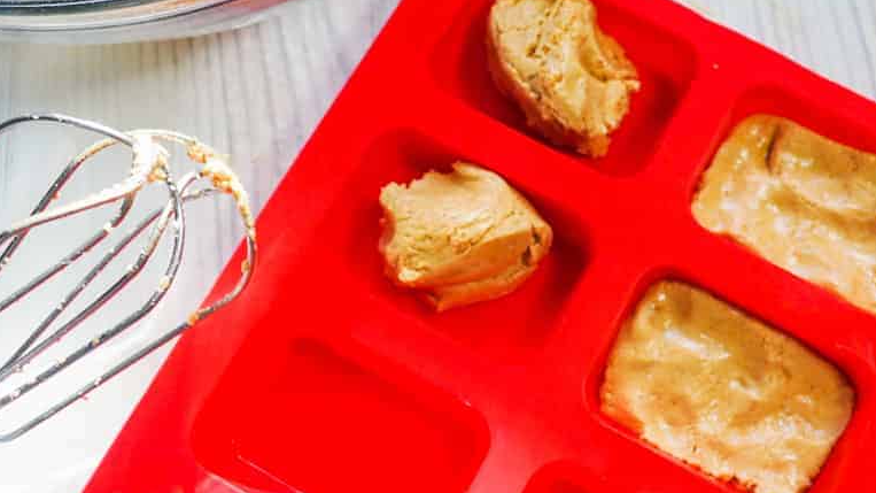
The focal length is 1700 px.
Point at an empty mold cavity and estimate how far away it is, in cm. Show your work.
Pixel: (345, 445)
Endpoints: (209, 406), (471, 480)
Size in pixels = sqrt((471 - 209)^2 + (480 - 406)^2) = 272 px
Real size ≈ 6.2 cm
Distance = focal length * real size / size in pixels = 1700 * 6.2 / 272 = 38.8 cm
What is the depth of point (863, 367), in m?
0.378
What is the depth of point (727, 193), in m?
0.392
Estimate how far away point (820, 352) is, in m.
0.383
